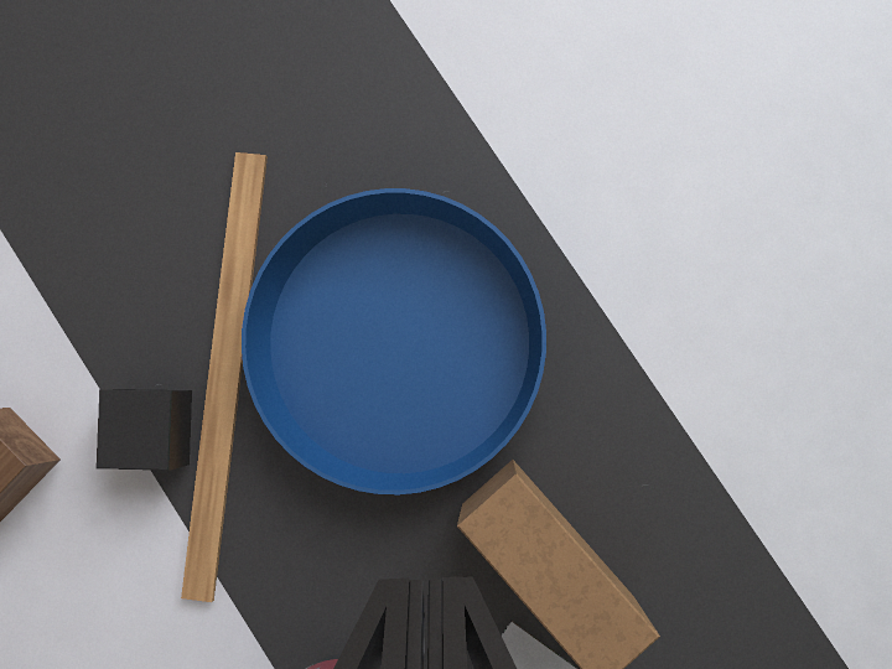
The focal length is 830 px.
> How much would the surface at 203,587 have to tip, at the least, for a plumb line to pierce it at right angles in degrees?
0 degrees
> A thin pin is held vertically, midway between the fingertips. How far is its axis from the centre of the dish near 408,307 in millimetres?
61 mm
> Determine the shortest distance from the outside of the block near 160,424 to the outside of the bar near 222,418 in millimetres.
5 mm
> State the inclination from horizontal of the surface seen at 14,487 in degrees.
89 degrees
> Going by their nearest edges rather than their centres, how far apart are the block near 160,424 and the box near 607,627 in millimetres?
137 mm
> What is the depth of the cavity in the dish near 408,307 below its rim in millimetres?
26 mm
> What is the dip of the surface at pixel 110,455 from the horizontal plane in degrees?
0 degrees
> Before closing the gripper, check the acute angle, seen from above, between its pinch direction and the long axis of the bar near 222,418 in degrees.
82 degrees
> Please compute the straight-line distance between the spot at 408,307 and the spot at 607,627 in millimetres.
173 mm
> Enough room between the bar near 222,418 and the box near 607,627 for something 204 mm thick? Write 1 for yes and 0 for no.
0
